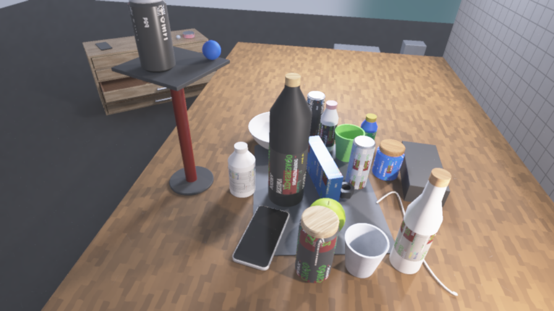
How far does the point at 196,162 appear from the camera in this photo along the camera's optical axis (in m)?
0.918

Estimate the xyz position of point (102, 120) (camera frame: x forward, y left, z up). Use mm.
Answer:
(2298, 1211, 242)

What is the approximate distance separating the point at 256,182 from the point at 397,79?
2.928 ft

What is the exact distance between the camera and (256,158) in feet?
3.068

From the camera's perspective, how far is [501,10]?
116.5cm

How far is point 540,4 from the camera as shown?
0.960 metres

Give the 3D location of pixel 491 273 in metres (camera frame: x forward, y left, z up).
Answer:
(0.660, -0.427, -0.235)

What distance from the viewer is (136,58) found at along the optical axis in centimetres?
68.1

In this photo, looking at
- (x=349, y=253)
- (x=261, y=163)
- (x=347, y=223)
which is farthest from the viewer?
(x=261, y=163)

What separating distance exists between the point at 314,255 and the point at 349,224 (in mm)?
202

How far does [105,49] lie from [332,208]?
212.7cm

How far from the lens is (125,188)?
5.760 ft

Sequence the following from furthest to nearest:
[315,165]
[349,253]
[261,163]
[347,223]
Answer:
[261,163]
[315,165]
[347,223]
[349,253]

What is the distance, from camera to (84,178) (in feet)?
5.948

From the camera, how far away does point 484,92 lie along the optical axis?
122.5cm

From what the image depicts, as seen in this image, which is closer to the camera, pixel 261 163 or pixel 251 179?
pixel 251 179

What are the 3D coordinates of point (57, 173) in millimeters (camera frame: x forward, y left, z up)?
(1839, 1217, -98)

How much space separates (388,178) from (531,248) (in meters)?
0.329

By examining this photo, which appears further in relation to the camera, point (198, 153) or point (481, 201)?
point (198, 153)

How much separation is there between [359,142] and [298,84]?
23.1 cm

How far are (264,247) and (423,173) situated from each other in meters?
0.437

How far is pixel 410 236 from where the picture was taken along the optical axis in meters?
0.597

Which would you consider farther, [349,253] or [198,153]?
[198,153]
